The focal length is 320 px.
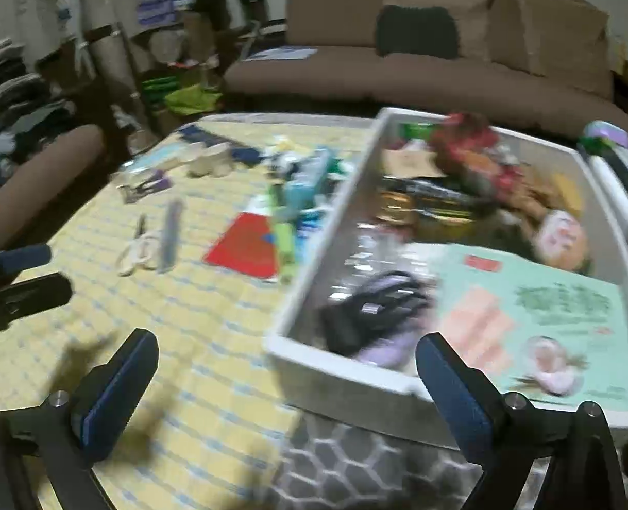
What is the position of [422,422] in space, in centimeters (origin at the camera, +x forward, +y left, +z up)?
(17.4, -7.1, -10.7)

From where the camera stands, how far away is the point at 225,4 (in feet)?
4.84

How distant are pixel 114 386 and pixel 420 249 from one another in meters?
0.30

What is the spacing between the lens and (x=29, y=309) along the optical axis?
114 millimetres

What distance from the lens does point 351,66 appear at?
3.387 ft

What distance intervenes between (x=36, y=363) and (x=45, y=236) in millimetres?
732

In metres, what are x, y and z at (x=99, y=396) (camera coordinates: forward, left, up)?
(0.064, 0.056, -0.039)

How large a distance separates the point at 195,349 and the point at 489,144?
409mm

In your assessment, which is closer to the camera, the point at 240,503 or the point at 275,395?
the point at 240,503

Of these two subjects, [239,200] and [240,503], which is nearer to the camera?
[240,503]

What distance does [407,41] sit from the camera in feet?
3.67

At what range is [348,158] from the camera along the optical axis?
516mm

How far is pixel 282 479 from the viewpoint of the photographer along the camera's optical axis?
8.08 inches

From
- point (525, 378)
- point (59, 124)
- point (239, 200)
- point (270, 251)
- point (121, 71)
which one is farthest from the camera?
point (121, 71)

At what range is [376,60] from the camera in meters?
1.10

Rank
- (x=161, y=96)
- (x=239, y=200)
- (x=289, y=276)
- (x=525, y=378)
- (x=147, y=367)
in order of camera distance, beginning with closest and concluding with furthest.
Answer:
(x=147, y=367) → (x=525, y=378) → (x=289, y=276) → (x=239, y=200) → (x=161, y=96)

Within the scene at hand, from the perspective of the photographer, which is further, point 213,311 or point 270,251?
point 270,251

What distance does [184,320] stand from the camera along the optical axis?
0.32 metres

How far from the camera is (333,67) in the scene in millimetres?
1042

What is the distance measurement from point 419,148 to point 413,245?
0.467 feet

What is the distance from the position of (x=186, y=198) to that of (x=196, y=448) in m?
0.37

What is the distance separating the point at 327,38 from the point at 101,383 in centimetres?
173.2

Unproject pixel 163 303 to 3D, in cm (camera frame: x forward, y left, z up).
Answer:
(33.2, 17.1, -5.8)
